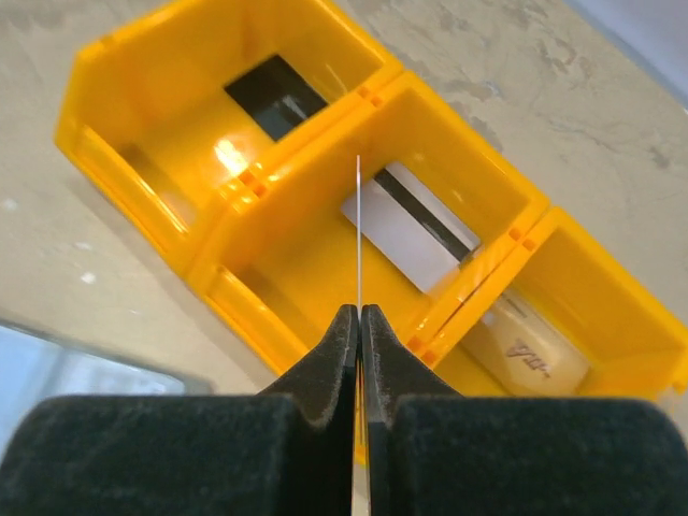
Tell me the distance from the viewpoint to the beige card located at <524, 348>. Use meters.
0.31 meters
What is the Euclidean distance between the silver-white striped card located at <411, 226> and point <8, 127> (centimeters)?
28 centimeters
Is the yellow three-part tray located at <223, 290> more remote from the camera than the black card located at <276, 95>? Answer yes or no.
no
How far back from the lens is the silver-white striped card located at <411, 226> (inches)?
13 inches
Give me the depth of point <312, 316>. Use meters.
0.30 meters
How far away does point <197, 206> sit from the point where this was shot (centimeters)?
31 centimeters
